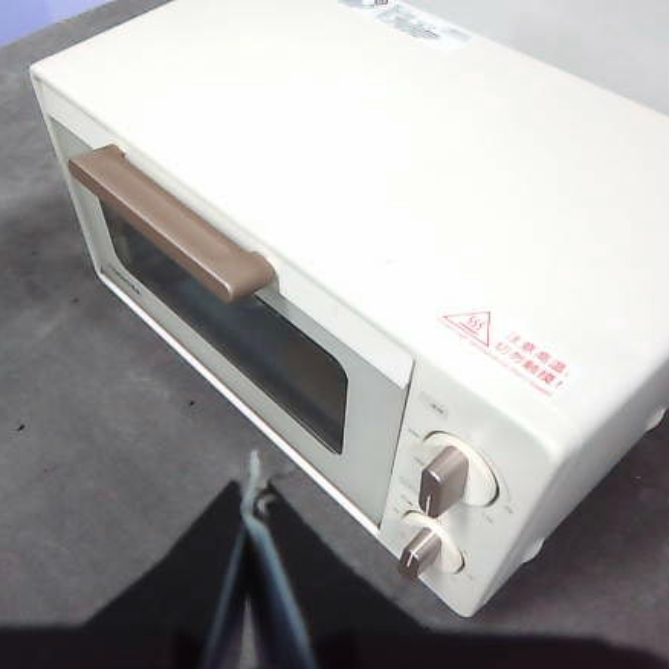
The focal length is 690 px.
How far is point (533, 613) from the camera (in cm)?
39.9
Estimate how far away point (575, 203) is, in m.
0.308
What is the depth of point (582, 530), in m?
0.428
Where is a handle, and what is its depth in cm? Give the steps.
Position in the image: (171, 222)
Edge pixels: (154, 244), (183, 204)
Size in pixels = sqrt((183 - 154)**2 + (244 - 204)**2) = 49 px
Physical size ~ 2.5 cm
Distance from the camera = focal length * physical size / size in pixels = 690 * 2.5 / 49 = 35.2 cm
